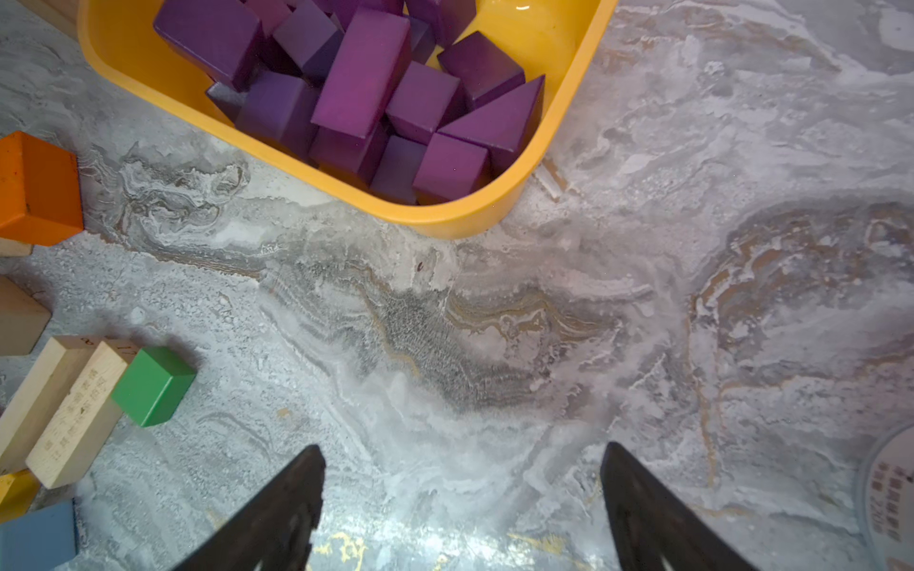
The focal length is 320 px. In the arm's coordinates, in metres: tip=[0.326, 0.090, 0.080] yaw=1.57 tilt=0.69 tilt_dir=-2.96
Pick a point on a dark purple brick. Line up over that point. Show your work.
Dark purple brick: pixel (372, 60)
Where the gripper would land: (478, 418)
Offset right in the picture ≈ -0.047 m
Offset up in the picture ≈ 0.161 m
Picture right, in the arm's axes = (cos(yaw), sin(yaw)) = (cos(1.57), sin(1.57)) = (0.001, 1.000)
Picture up, in the arm's axes = (-sin(yaw), cos(yaw)) = (-1.000, 0.001)
Move = offset right × picture right + offset up × picture up = -0.047 × (0.001, 1.000) + 0.161 × (-1.000, 0.001) = (-0.161, -0.047) m
New position = tip + move = (0.326, 0.090) + (-0.161, -0.047) = (0.165, 0.043) m
Length of the move = √((-0.161)² + (-0.047)²) = 0.168 m
Lined up before moving (within 0.02 m)? 0.168 ≥ 0.02, so no
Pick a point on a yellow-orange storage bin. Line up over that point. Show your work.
Yellow-orange storage bin: pixel (547, 32)
Where the gripper would land: (478, 418)
Offset right in the picture ≈ 0.042 m
Offset up in the picture ≈ 0.199 m
Picture right, in the arm's axes = (cos(yaw), sin(yaw)) = (cos(1.57), sin(1.57)) = (0.001, 1.000)
Picture up, in the arm's axes = (-sin(yaw), cos(yaw)) = (-1.000, 0.001)
Move = offset right × picture right + offset up × picture up = 0.042 × (0.001, 1.000) + 0.199 × (-1.000, 0.001) = (-0.199, 0.042) m
New position = tip + move = (0.326, 0.090) + (-0.199, 0.042) = (0.127, 0.132) m
Length of the move = √((-0.199)² + 0.042²) = 0.203 m
Lined up before moving (within 0.02 m)? 0.203 ≥ 0.02, so no
